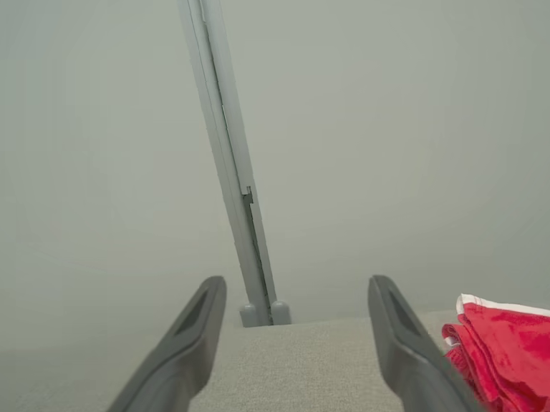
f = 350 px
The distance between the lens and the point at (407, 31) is 0.611 m.
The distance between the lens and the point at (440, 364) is 0.070 m.
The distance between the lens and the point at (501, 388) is 0.215 m.
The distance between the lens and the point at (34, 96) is 0.740 m.
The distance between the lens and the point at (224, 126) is 0.709 m.
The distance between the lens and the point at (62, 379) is 0.406 m.
